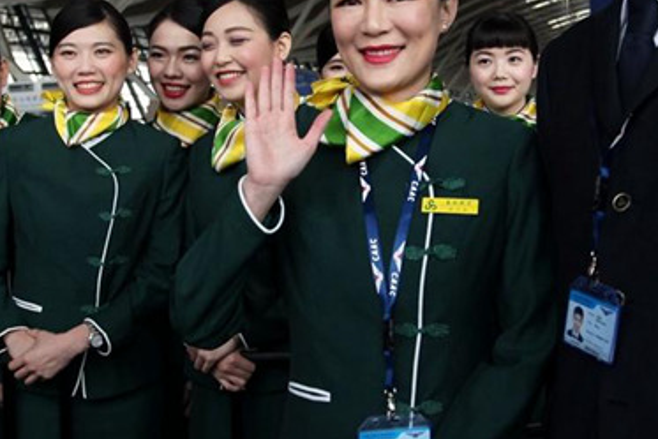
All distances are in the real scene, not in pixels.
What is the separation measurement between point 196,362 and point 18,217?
2.52 feet

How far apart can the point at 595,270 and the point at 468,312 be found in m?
0.43

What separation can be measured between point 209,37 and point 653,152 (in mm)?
2098

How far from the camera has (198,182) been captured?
343cm

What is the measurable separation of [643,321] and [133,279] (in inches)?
83.1

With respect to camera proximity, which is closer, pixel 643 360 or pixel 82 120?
pixel 643 360

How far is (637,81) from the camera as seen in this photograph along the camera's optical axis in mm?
1717

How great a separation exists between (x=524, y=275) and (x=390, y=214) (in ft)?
0.99

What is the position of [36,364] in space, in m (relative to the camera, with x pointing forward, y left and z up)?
(3.11, 0.86, -0.42)

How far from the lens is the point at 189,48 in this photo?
4.11 metres

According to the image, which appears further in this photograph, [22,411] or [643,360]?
[22,411]

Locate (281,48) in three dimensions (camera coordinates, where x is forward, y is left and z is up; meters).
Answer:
(3.45, 0.16, 0.57)

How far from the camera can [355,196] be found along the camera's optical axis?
7.14ft

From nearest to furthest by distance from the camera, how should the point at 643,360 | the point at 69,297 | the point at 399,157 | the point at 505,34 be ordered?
the point at 643,360 → the point at 399,157 → the point at 69,297 → the point at 505,34

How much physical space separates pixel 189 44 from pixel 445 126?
2172mm

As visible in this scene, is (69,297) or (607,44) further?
(69,297)

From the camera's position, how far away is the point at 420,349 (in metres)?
2.10

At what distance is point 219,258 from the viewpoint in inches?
82.8

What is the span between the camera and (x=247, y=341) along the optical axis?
3.38 meters

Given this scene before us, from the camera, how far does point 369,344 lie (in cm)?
211

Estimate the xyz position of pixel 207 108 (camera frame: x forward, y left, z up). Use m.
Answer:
(4.20, 0.49, 0.45)

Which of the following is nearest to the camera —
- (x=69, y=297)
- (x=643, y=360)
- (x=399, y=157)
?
(x=643, y=360)

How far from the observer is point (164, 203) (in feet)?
11.5
